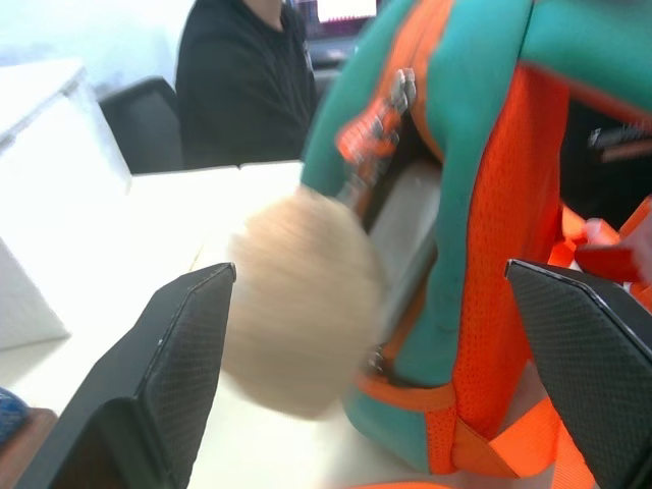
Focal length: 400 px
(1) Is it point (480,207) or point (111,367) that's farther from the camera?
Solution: point (480,207)
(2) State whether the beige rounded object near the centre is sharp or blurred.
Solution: Blurred
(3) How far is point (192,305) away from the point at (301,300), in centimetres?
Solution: 4.6
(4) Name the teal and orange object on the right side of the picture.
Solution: A backpack
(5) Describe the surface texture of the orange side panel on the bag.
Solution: Mesh-like, with small dots
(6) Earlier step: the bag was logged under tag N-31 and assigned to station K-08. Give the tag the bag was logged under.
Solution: N-31
